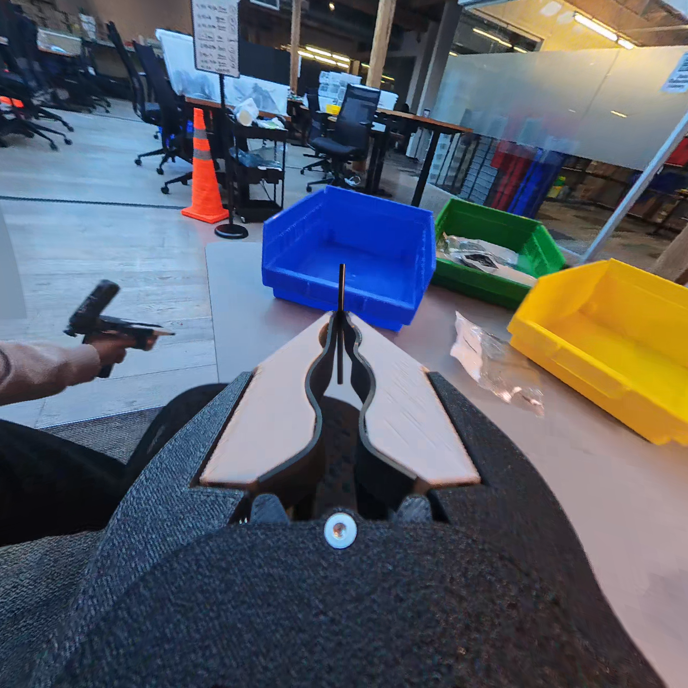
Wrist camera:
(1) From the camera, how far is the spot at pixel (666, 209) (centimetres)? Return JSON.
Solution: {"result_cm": 476.4}
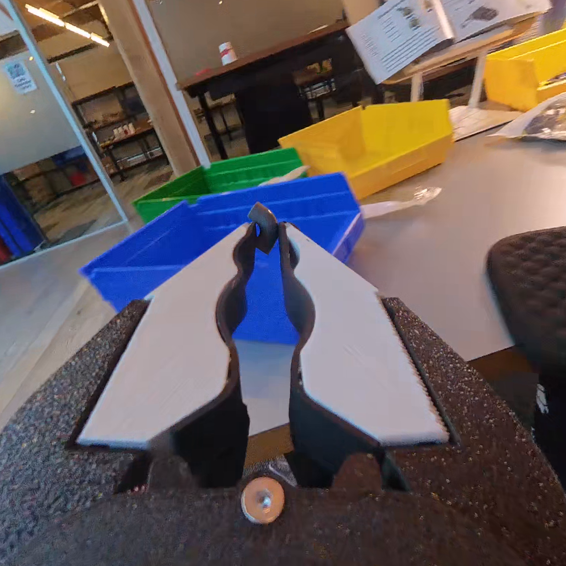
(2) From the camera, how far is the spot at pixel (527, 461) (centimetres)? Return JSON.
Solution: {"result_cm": 6.4}
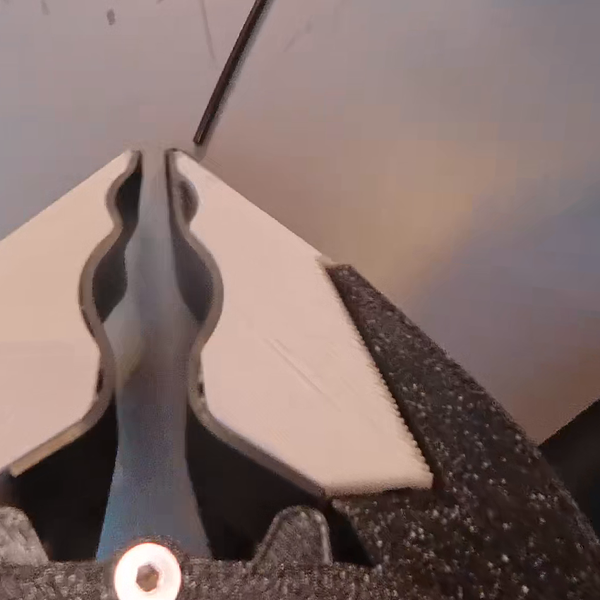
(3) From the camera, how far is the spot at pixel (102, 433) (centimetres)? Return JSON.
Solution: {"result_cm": 6.9}
